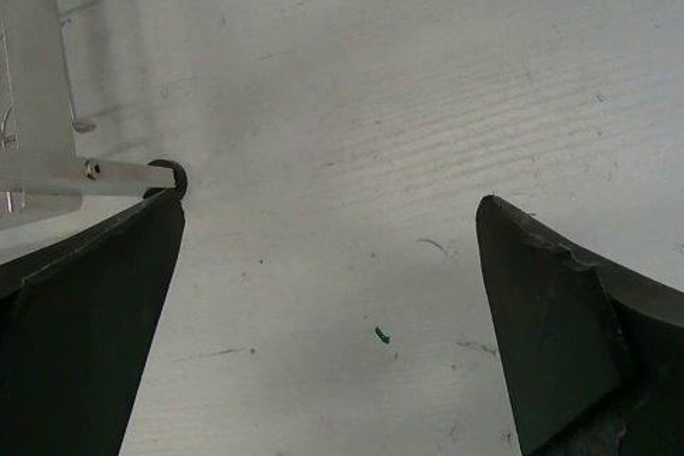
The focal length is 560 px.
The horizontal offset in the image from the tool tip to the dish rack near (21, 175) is 102 mm left.
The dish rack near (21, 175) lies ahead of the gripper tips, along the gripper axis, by 25 mm.
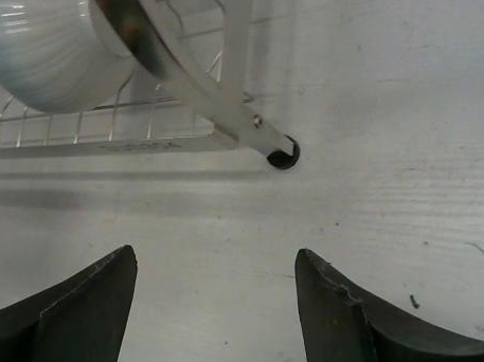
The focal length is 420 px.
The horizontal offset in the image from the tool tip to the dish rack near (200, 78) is 8 mm left.
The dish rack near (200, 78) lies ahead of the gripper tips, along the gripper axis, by 81 mm.
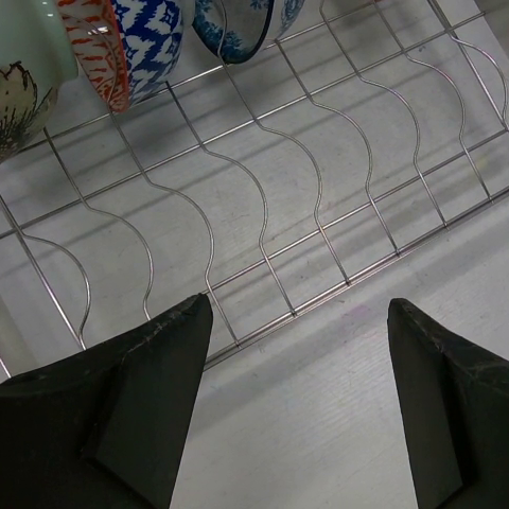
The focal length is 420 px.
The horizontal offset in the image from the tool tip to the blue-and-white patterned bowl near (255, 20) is 29 mm left.
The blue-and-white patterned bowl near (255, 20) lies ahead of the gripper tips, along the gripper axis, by 175 mm.
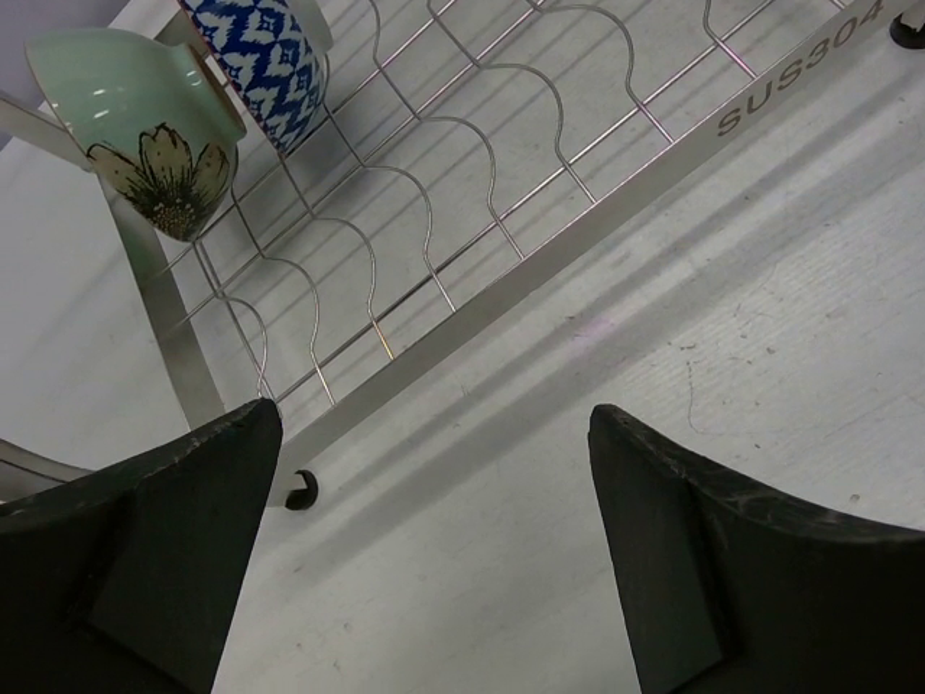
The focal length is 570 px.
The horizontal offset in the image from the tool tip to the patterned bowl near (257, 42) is 83 mm left.
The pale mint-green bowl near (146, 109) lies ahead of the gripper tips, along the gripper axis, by 175 mm.
